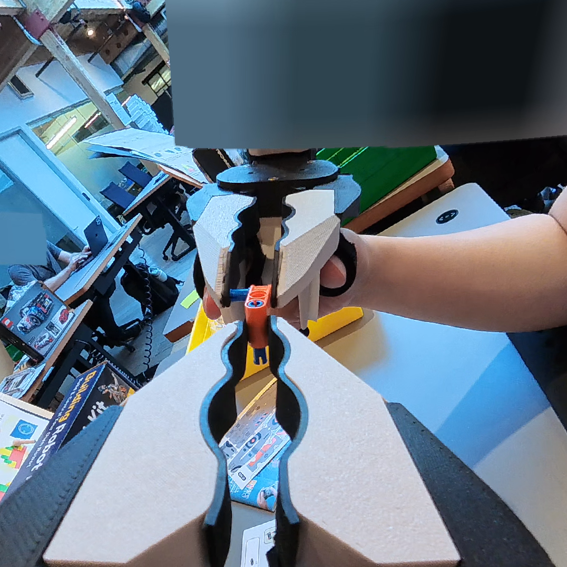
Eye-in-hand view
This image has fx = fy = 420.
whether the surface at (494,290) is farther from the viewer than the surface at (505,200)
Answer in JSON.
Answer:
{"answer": false}
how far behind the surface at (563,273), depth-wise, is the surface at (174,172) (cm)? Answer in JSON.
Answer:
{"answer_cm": 100.6}
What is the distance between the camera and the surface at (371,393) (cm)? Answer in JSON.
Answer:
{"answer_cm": 9.6}
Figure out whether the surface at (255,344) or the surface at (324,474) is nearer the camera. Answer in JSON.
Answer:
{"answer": "surface at (324,474)"}
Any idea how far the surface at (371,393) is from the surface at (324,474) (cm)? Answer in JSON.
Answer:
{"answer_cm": 2.8}
